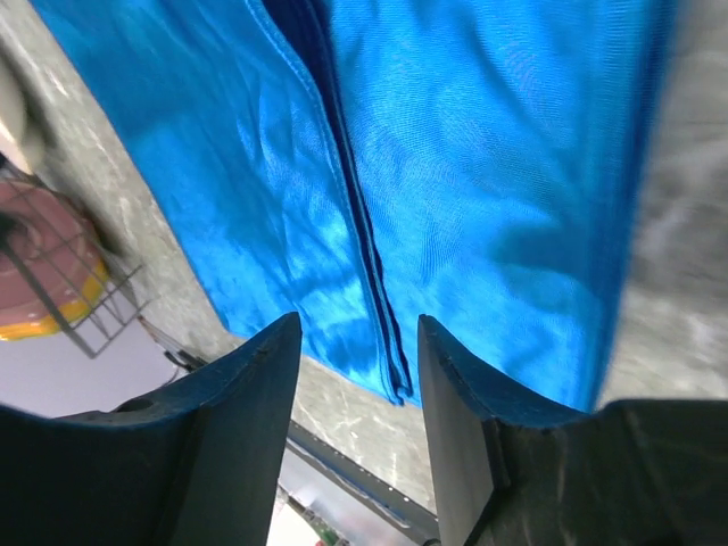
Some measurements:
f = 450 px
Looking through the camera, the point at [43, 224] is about 21.9 inches away.
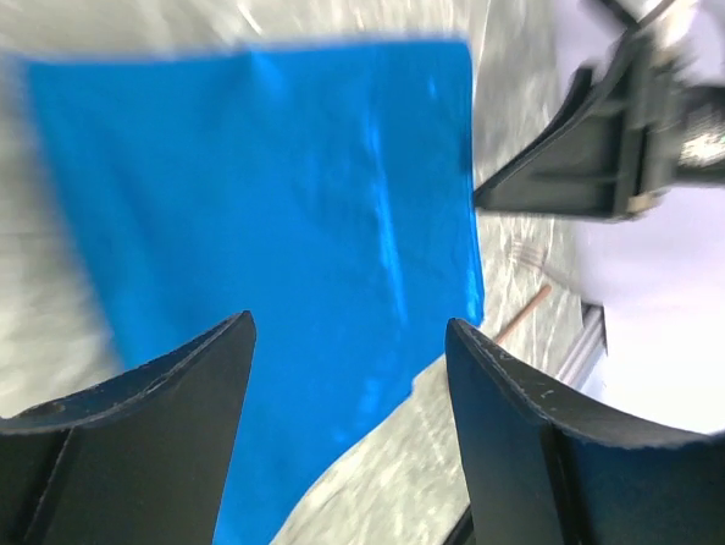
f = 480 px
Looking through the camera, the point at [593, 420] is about 2.8 inches away.
